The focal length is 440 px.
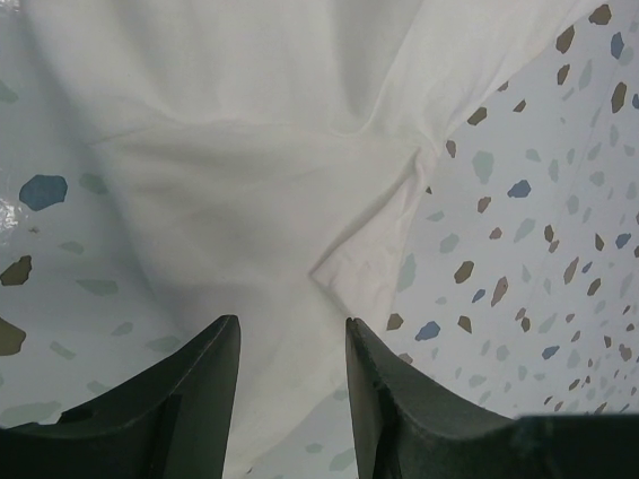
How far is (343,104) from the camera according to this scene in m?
0.200

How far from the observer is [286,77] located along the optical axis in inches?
7.26

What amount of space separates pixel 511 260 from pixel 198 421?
247 millimetres

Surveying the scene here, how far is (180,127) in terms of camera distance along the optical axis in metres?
0.170

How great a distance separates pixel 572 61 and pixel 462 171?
97mm

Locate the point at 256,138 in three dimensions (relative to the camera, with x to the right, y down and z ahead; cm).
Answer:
(-2.6, -4.2, 18.6)

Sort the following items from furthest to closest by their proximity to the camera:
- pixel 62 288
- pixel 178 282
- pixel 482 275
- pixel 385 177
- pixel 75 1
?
pixel 482 275
pixel 385 177
pixel 178 282
pixel 62 288
pixel 75 1

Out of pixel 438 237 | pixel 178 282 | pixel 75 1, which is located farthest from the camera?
pixel 438 237

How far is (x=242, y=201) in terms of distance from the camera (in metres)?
0.191

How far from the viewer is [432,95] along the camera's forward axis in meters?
0.220

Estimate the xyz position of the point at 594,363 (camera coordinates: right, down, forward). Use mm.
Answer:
(236, 106, 374)

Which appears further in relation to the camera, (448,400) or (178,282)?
(178,282)

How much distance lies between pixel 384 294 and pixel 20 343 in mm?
169

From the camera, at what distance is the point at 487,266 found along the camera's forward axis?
27.5 centimetres

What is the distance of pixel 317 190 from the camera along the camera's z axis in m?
0.206

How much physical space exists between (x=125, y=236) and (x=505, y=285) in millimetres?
232

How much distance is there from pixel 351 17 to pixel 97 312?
162mm

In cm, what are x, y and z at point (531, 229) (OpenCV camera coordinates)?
(13.7, -0.6, 28.5)

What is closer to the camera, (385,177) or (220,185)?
(220,185)

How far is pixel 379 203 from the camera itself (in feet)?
0.735

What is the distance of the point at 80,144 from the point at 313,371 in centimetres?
15.4

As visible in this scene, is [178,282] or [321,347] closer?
[178,282]

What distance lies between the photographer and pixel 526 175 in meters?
0.268
